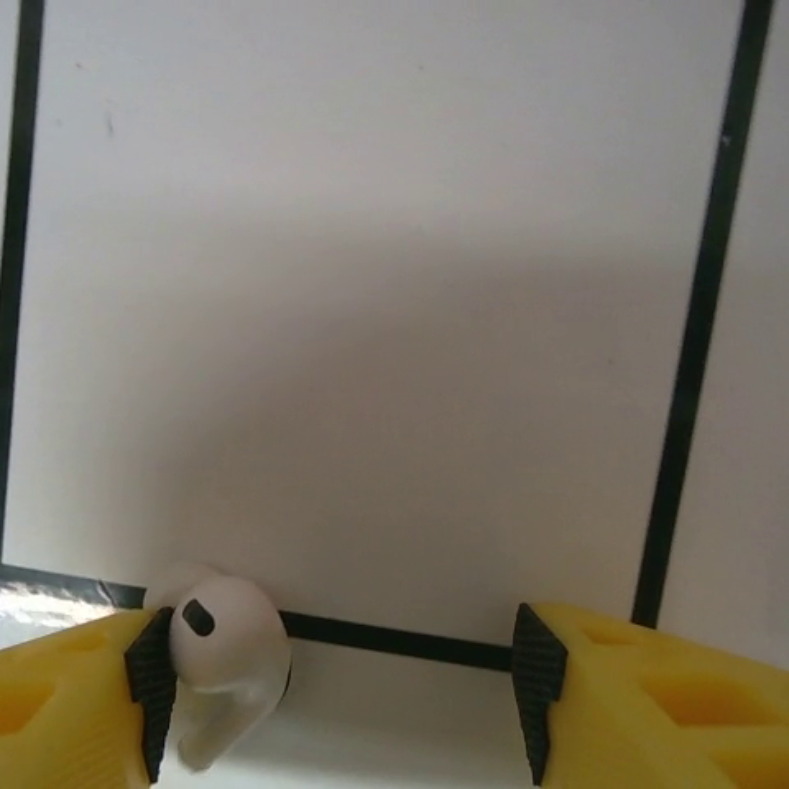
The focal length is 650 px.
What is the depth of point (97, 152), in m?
0.094
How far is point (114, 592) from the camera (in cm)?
10.1
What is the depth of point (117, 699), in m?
0.073
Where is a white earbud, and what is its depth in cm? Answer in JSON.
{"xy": [222, 648], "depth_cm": 8.9}
